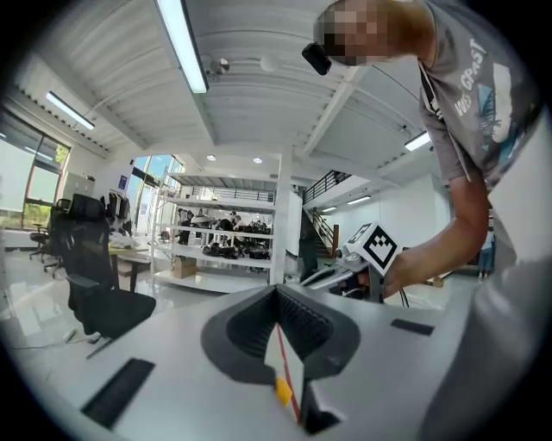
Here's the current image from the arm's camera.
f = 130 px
Which has more distance from the camera: pixel (x=316, y=157) or pixel (x=350, y=177)? Use a full sentence. Answer: Ranking pixel (x=350, y=177) and pixel (x=316, y=157) by depth, the farther comes out as pixel (x=350, y=177).
Pixel (x=389, y=219) and pixel (x=184, y=283): which is further from the camera? Use a full sentence. Answer: Between pixel (x=389, y=219) and pixel (x=184, y=283), the one lying at greater depth is pixel (x=389, y=219).
Looking at this photo, what's the depth of pixel (x=184, y=293)? Use a full sentence. Answer: Pixel (x=184, y=293) appears at a camera distance of 1.62 m.
If I drew a straight line from pixel (x=389, y=219) to pixel (x=216, y=204), how long would it be? Use a full sentence. Answer: Pixel (x=389, y=219) and pixel (x=216, y=204) sit about 5.10 m from each other.
How far is pixel (x=319, y=123) from me, looking through this camera? Use a full sentence. Answer: Pixel (x=319, y=123) is at a depth of 1.79 m.
please estimate depth for pixel (x=216, y=204)
Use a full sentence. Answer: Pixel (x=216, y=204) is at a depth of 1.89 m.
Between pixel (x=319, y=123) and pixel (x=350, y=177), what's the distance? Use a full sentence. Answer: The actual distance between pixel (x=319, y=123) and pixel (x=350, y=177) is close to 3.31 m.
